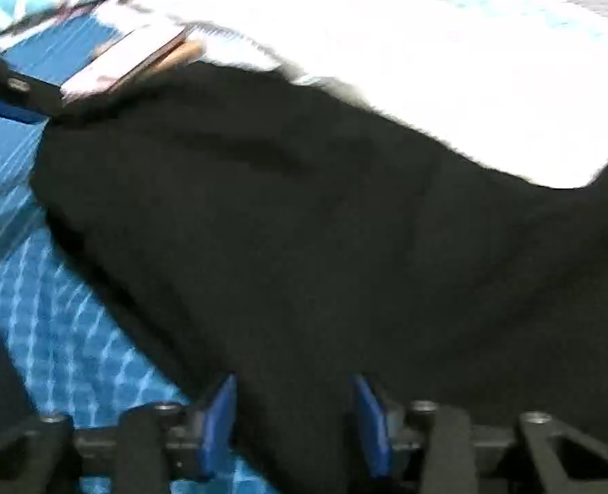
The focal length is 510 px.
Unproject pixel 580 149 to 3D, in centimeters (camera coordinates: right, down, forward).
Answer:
(19.9, -7.2, 32.8)

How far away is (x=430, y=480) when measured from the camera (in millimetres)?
68

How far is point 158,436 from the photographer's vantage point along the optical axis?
8.3 cm

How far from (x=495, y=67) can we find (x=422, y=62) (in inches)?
2.71

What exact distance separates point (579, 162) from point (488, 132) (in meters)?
0.07

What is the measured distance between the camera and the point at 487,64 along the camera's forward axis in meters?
0.43

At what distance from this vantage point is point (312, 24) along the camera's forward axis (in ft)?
1.67

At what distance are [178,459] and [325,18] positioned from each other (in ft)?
1.71

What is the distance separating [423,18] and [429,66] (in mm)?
131

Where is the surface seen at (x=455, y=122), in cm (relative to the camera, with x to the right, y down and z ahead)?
(10.8, -9.0, 35.1)

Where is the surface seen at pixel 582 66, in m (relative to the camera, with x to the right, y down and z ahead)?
(0.275, -0.181, 0.432)

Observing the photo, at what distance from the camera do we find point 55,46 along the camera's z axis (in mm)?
549

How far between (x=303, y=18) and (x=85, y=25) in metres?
0.29

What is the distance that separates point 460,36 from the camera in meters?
0.48

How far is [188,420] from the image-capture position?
0.309 feet

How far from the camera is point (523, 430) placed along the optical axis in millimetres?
82

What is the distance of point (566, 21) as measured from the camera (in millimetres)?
456

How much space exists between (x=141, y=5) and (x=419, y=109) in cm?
45.9
